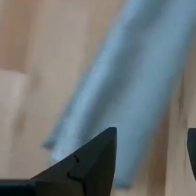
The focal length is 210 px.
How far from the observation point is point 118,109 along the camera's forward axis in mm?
187

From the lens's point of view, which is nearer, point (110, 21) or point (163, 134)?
point (163, 134)

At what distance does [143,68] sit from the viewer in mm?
196

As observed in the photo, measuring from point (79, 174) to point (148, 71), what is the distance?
0.151m

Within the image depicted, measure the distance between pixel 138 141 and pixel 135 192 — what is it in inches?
1.67

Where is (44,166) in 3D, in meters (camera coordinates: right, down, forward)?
(-0.042, 0.055, 0.179)

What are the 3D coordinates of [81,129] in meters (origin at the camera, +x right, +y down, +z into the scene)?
(-0.013, 0.026, 0.183)

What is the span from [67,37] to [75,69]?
3.2cm

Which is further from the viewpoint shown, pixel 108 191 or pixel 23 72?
pixel 23 72

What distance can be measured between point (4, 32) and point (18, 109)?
71mm

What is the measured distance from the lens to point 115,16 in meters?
0.209

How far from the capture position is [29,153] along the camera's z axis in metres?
0.181

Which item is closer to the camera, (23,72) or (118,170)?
(118,170)

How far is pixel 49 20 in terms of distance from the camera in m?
0.206

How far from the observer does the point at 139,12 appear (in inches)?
8.12

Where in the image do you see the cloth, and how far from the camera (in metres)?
(128,80), 0.193 metres

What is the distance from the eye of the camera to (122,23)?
0.204 m

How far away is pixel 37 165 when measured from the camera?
0.586 feet
